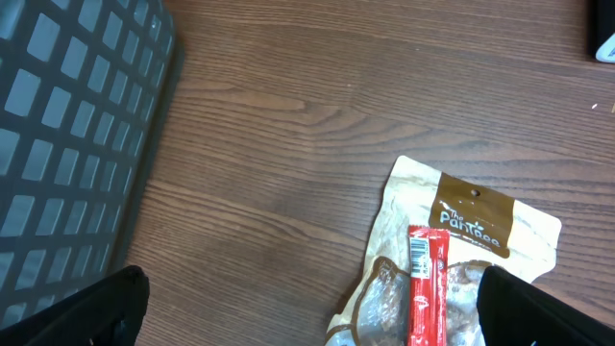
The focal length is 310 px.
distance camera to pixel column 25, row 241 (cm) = 20.2
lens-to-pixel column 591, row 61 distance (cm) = 30.5
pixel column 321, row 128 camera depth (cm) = 32.8
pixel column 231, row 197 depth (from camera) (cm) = 32.7
